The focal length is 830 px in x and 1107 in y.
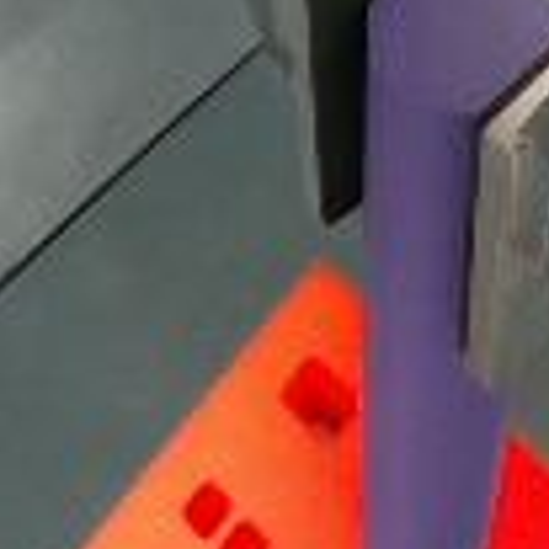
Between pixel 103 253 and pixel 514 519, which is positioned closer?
pixel 514 519

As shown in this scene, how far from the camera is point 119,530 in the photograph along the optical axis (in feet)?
1.33

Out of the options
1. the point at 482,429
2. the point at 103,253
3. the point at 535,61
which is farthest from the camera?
the point at 103,253

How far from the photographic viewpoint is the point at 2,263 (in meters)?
0.54

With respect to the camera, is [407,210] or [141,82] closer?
[407,210]

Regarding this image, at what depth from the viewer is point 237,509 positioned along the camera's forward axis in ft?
1.32

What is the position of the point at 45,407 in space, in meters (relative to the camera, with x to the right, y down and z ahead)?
(-0.131, 0.059, 0.502)

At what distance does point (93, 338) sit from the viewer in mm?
520

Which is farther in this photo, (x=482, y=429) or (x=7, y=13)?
(x=7, y=13)

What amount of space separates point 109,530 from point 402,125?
1.014 feet

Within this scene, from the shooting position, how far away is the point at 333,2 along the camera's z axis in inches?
5.55

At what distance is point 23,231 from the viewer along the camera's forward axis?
0.55 meters

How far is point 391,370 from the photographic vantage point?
170 millimetres

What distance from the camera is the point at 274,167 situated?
0.57 metres

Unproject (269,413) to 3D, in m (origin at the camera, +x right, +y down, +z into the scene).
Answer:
(-0.002, 0.053, 0.424)

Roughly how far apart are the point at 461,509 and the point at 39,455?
34.8 cm

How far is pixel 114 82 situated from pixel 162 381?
16.3cm

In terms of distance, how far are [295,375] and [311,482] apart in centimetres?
4.8

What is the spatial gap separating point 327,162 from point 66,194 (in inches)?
16.94

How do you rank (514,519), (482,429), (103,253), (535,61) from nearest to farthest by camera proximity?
1. (535,61)
2. (482,429)
3. (514,519)
4. (103,253)

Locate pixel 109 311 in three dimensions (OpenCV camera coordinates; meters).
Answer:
(-0.099, 0.019, 0.528)

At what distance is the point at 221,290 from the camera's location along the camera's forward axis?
52.6cm

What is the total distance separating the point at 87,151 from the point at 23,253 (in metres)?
0.06
